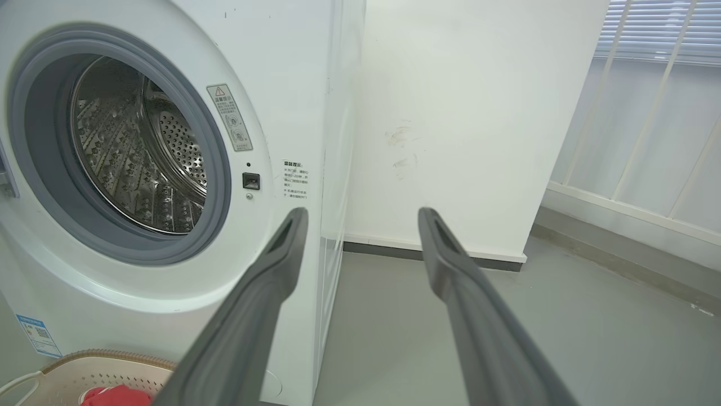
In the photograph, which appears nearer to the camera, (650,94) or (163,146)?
(163,146)

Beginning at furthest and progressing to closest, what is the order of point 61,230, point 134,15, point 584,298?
point 584,298 > point 61,230 > point 134,15

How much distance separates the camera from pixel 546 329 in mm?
807

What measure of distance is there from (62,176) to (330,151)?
459mm

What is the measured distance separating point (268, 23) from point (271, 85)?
0.060m

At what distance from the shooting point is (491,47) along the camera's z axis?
80.8 cm

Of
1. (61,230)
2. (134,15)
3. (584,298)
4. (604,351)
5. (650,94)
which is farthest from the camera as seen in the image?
(650,94)

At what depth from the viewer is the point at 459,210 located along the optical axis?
1005 mm

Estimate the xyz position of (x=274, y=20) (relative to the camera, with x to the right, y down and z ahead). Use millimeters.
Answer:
(-86, -184, 280)

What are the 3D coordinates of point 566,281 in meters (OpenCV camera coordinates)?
(0.789, 0.310, 1.035)

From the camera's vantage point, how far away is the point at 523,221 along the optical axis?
100.6cm

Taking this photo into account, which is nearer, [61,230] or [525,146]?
[61,230]

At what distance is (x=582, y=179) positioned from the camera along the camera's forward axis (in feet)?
4.439

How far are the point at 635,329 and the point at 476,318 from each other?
1.190 metres

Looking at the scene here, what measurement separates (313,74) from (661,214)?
169.7 centimetres

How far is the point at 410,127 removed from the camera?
0.917 m

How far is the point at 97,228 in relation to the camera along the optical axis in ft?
1.465

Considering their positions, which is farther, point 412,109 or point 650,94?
point 650,94

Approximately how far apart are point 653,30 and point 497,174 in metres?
0.943

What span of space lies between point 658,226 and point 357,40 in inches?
63.25

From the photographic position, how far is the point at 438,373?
25.62 inches

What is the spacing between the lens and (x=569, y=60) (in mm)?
800

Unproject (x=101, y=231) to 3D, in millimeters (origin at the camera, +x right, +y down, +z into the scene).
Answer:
(-428, 52, 448)
